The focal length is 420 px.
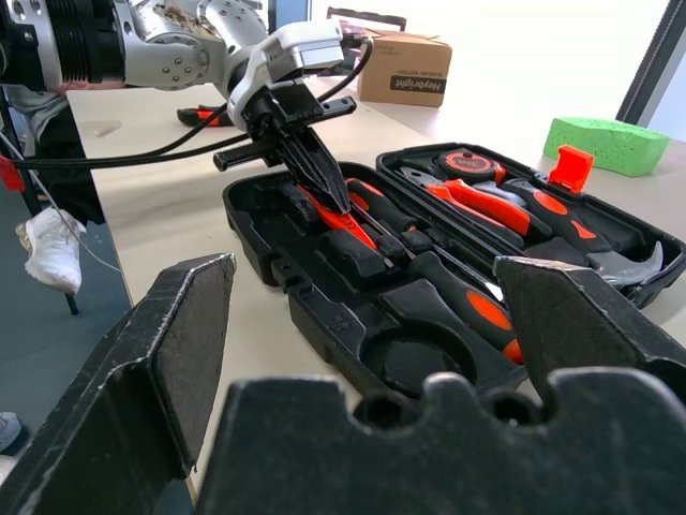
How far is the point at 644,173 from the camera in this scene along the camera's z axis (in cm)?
50.5

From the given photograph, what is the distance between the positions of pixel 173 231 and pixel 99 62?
0.400 ft

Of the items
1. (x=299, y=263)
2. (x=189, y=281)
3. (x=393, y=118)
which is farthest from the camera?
(x=393, y=118)

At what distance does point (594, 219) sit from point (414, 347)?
0.207 m

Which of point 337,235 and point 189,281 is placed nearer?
point 189,281

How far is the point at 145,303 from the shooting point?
0.068m

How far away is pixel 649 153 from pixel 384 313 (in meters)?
0.451

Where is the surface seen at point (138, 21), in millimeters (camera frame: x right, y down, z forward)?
(-135, -158, 281)

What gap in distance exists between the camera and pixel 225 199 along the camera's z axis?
0.989 ft

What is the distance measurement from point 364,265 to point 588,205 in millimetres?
211

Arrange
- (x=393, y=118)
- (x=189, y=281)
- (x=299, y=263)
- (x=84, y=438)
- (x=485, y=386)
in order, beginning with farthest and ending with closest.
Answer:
(x=393, y=118) → (x=299, y=263) → (x=485, y=386) → (x=189, y=281) → (x=84, y=438)

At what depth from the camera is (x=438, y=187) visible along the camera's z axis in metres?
0.345

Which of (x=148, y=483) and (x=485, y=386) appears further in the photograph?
(x=485, y=386)

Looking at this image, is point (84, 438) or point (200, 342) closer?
point (84, 438)

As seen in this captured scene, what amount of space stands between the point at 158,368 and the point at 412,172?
0.343 meters

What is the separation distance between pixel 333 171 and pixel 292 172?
3.3 centimetres

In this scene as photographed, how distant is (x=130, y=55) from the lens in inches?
11.13

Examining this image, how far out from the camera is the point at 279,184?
0.332m

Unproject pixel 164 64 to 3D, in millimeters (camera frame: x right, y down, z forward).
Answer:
(-124, -137, 298)

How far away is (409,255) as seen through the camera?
0.905ft

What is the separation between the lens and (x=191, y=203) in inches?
13.68

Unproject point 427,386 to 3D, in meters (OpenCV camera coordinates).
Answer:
(0.012, 0.017, 0.055)

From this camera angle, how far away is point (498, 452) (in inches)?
1.80
